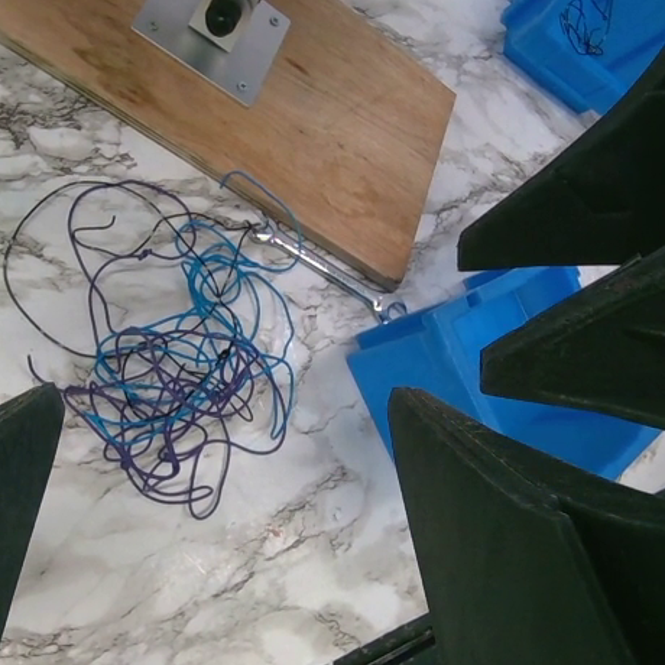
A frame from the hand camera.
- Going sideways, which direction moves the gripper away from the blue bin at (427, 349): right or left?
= left
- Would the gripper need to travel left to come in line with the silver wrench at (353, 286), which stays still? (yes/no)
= No.
